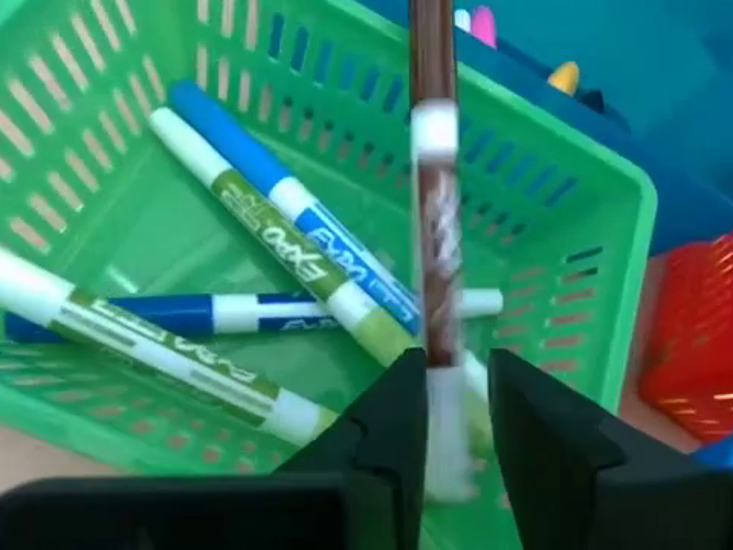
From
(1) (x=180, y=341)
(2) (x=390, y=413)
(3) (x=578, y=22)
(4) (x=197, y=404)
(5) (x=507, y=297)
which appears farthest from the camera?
(3) (x=578, y=22)

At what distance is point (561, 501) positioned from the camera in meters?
0.065

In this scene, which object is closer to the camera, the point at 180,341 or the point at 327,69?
the point at 180,341

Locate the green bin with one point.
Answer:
(570, 199)

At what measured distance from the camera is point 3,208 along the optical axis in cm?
11.7

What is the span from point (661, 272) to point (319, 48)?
0.171 metres

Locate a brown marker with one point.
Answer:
[434, 182]

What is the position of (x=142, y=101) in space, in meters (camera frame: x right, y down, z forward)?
(-0.065, -0.051, 0.149)

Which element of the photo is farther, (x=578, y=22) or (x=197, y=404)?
(x=578, y=22)

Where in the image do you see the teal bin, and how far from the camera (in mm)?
(646, 92), 229 mm

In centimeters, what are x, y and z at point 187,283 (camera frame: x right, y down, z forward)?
(-5.2, 0.3, 14.8)

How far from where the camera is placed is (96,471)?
12.4 cm

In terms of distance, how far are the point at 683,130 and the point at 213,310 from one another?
0.209 meters

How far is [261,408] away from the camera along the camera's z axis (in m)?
0.117

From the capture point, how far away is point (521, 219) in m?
0.159

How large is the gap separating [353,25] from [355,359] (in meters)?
0.094

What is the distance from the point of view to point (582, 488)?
58 mm

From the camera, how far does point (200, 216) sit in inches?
6.19

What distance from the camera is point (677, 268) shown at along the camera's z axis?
0.198 metres

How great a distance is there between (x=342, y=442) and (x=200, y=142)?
0.117m
